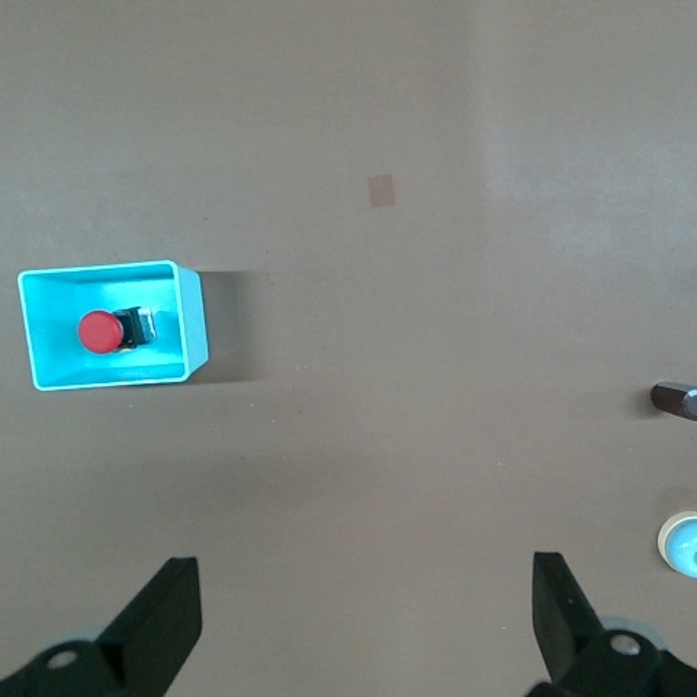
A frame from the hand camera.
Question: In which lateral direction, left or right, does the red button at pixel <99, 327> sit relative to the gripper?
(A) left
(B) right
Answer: A

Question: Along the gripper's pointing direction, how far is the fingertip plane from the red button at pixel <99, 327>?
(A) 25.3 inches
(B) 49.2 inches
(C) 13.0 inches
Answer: C

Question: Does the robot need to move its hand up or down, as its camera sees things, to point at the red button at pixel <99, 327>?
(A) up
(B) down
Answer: A

